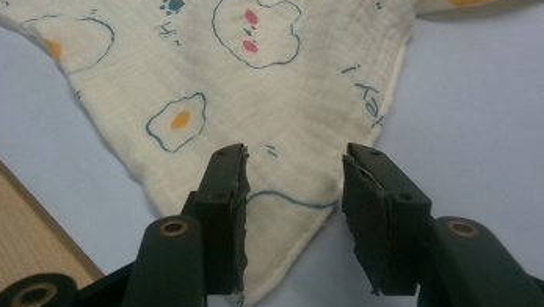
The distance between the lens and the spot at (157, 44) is 192 mm.
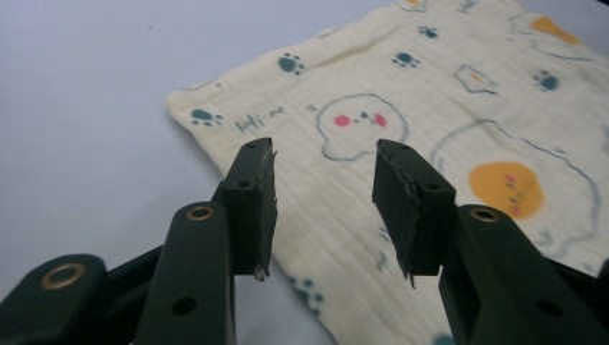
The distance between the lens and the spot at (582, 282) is 60 mm.
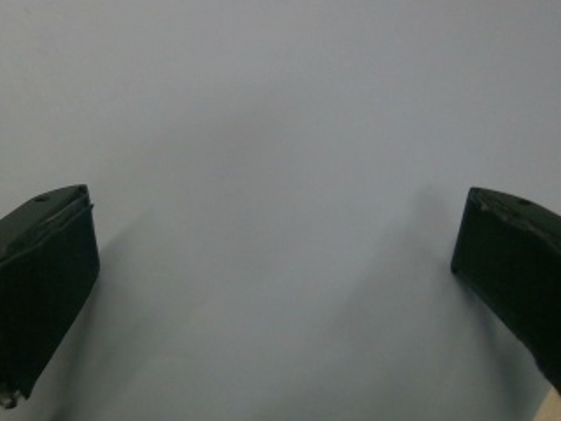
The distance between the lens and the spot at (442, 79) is 136 mm.
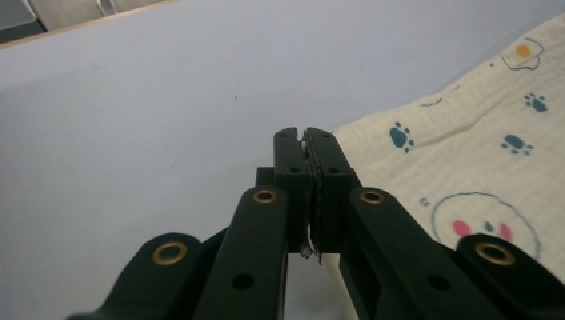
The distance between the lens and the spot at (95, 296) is 119 mm.
